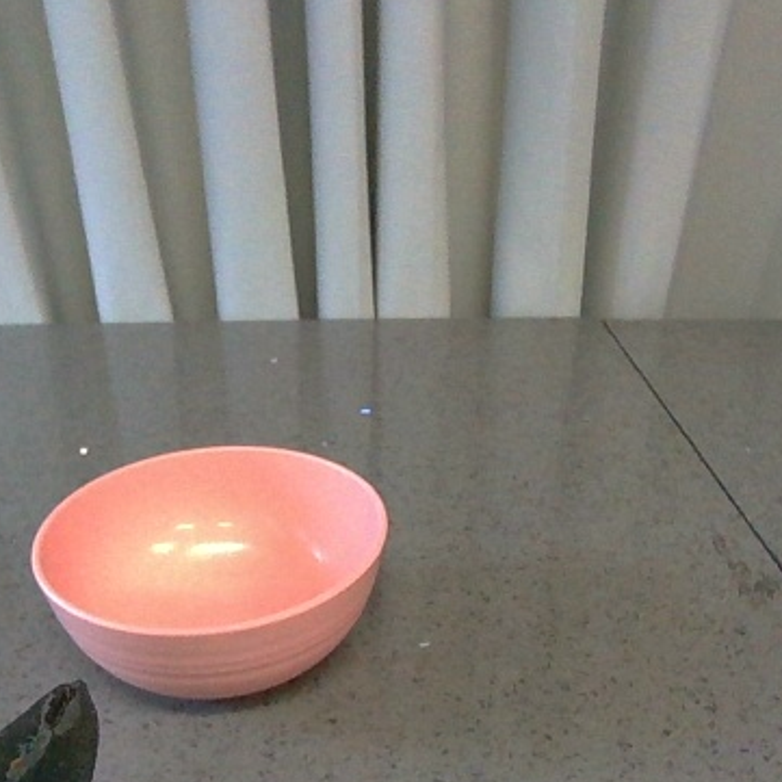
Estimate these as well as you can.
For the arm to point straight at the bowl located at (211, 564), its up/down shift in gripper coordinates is 14.8 centimetres down.
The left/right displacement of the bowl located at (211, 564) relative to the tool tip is 7.1 centimetres to the left.
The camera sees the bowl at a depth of 39.0 centimetres.
